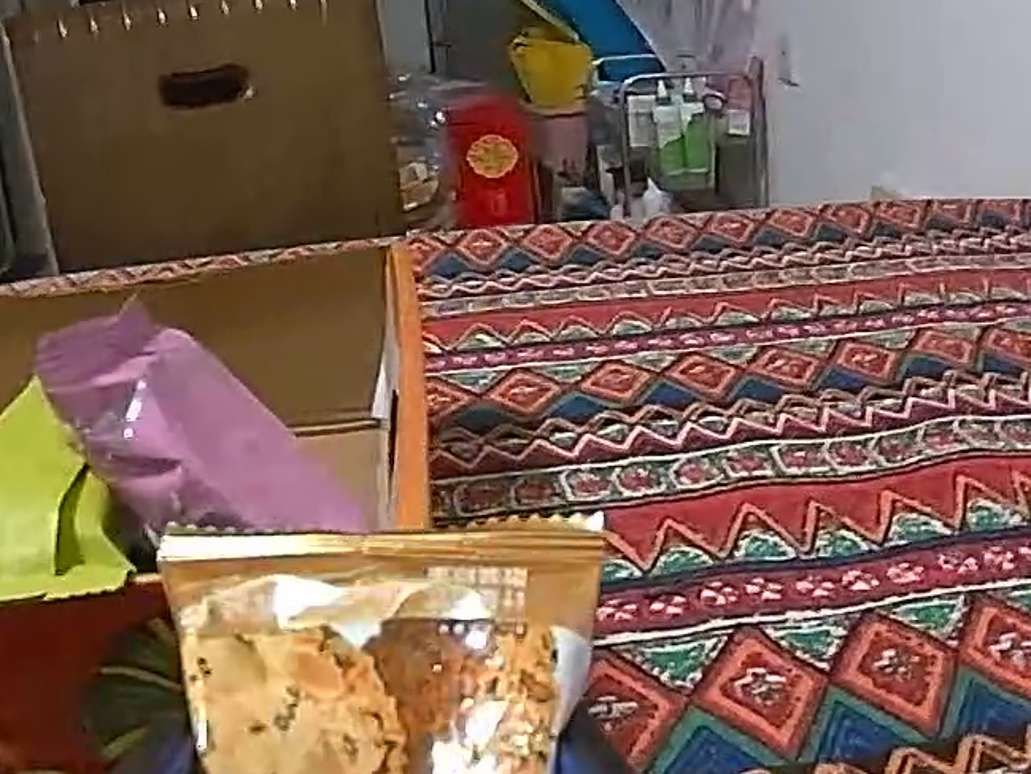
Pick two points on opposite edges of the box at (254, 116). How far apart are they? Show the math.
Real size ≈ 37.5 cm
Edge pixels: (28, 146), (386, 99)
Apparent size = √((386 − 28)² + (146 − 99)²) = 361 px
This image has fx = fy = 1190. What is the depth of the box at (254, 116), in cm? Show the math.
Distance from the camera = focal length × real size / apparent size = 1190 × 37.5 / 361 = 123.6 cm
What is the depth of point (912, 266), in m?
0.573
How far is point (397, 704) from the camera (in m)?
0.137
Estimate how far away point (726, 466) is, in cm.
38.5
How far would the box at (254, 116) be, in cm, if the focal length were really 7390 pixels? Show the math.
Distance from the camera = focal length × real size / apparent size = 7390 × 37.5 / 361 = 767.7 cm
